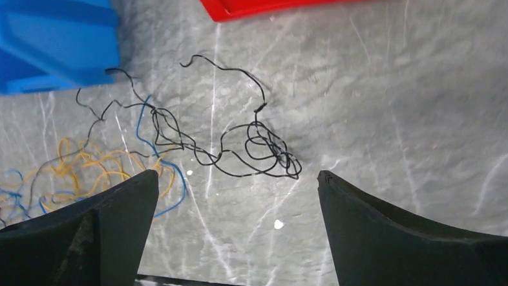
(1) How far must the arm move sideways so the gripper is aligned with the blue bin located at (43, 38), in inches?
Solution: 6.4 inches to the left, roughly.
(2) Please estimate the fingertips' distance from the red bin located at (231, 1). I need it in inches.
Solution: approx 4.8 inches
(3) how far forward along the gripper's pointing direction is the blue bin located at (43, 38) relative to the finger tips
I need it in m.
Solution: About 0.126 metres.
